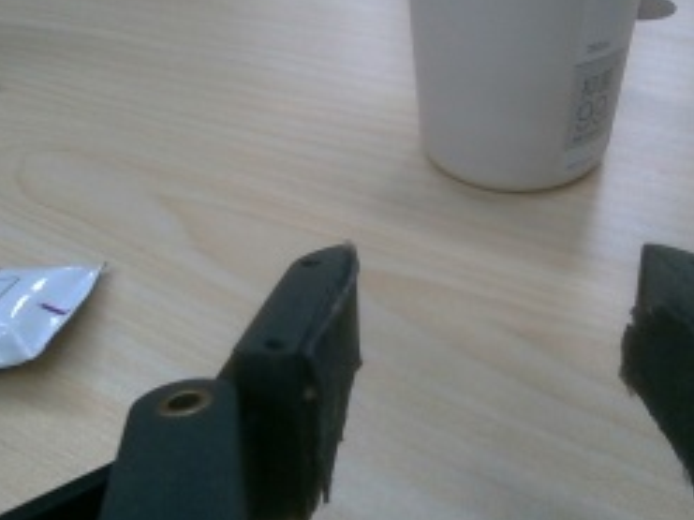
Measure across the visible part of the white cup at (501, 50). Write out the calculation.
Physical size ~ 6.6 cm
Opposite edges: (414, 50), (627, 50)
Apparent size = 627 - 414 = 213 px
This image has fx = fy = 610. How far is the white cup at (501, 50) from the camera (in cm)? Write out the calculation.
Distance = focal length * physical size / apparent size = 610 * 6.6 / 213 = 18.9 cm
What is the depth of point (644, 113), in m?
0.25
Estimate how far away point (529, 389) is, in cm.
15.1
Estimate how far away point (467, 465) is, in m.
0.14
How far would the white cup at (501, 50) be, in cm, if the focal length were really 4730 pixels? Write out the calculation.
Distance = focal length * physical size / apparent size = 4730 * 6.6 / 213 = 146.6 cm
